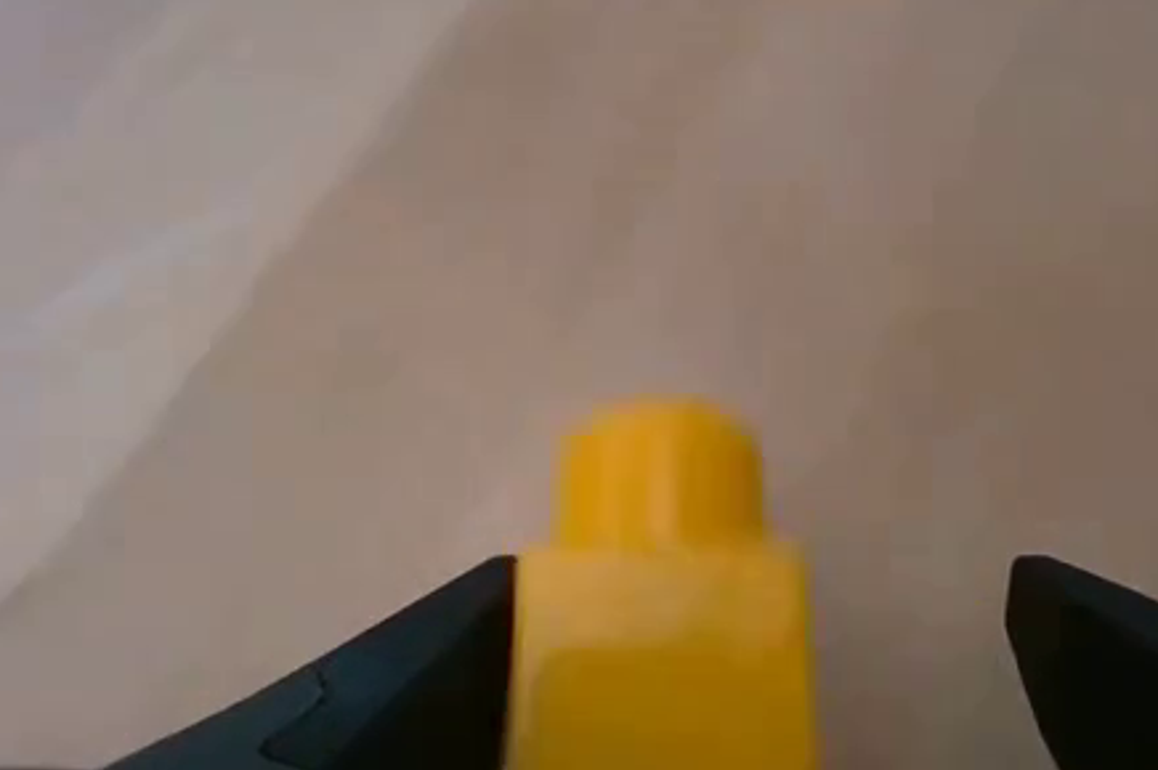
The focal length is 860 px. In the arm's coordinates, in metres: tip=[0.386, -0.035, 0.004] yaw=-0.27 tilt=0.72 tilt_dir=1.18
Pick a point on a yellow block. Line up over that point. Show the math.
Yellow block: pixel (657, 670)
Going straight down, the gripper lands at: (764, 605)
Gap right in the image ≈ -0.014 m
Gap up in the image ≈ -0.010 m
Image right, in the arm's axes = (cos(yaw), sin(yaw)) = (cos(-0.27), sin(-0.27)) = (0.964, -0.267)
Image up, in the arm's axes = (-sin(yaw), cos(yaw)) = (0.267, 0.964)
Move = gap right * image right + gap up * image up = -0.014 * (0.964, -0.267) + (-0.010) * (0.267, 0.964) = (-0.016, -0.006) m
New position = tip + move = (0.386, -0.035) + (-0.016, -0.006) = (0.370, -0.041) m
Length of the move = sqrt((-0.016)^2 + (-0.006)^2) = 0.017 m
Lined up before moving (within 0.02 m)? 0.017 < 0.02, so yes
